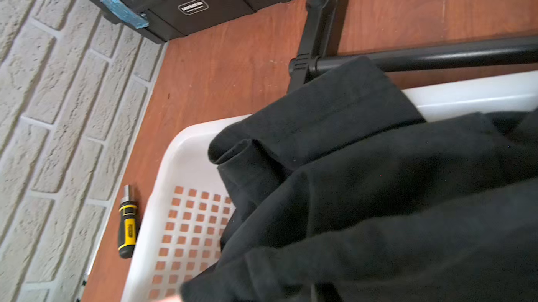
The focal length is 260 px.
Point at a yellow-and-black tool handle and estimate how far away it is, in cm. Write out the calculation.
Pixel: (128, 208)
Endpoints: (126, 258), (130, 186)
Size in the image = √((130 − 126)² + (258 − 186)²) = 72 px
Real size ≈ 11.7 cm
Distance from the camera = focal length × real size ÷ size in the image = 260 × 11.7 ÷ 72 = 42.2 cm
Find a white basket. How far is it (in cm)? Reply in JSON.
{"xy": [190, 208], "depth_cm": 25.2}
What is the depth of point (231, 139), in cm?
20.6
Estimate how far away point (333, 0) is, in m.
0.298
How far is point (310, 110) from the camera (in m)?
0.165
